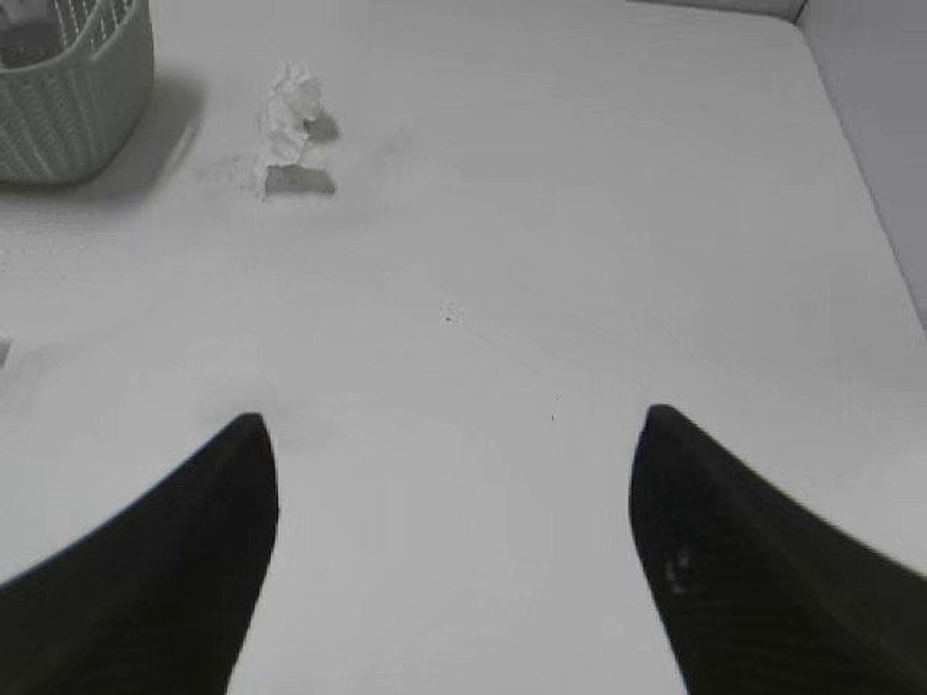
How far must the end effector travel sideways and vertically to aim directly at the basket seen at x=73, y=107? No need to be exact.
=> left by 20 centimetres and up by 2 centimetres
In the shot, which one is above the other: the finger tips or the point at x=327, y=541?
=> the finger tips
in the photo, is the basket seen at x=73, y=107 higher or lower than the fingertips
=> higher
